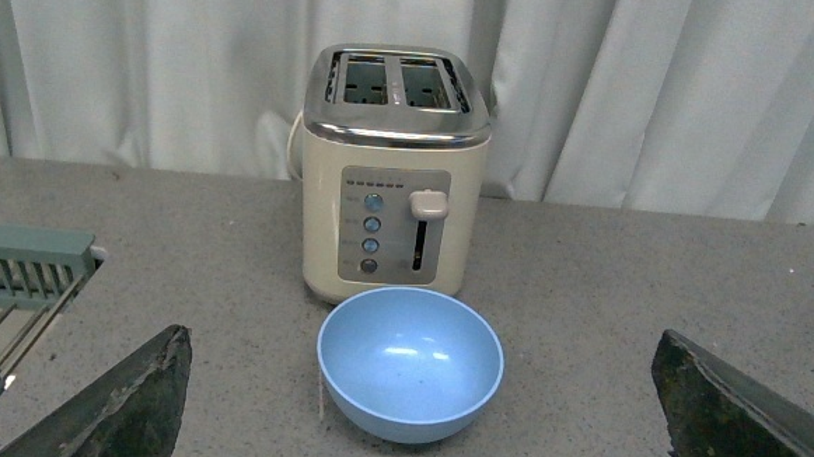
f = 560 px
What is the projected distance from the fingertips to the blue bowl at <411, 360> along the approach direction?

Roughly 272 mm ahead of the tips.

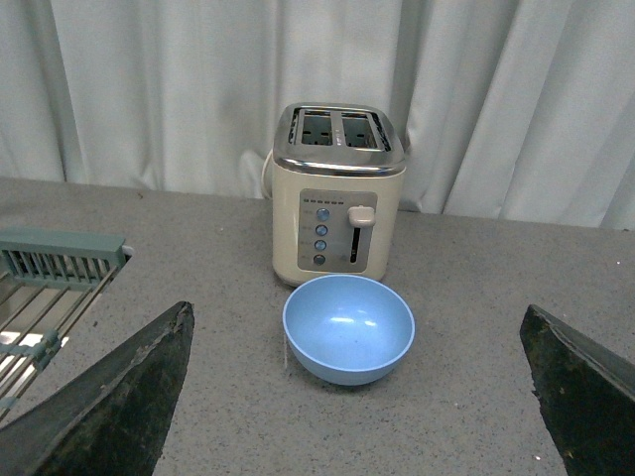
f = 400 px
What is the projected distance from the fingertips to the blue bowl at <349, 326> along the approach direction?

Roughly 273 mm ahead of the tips.

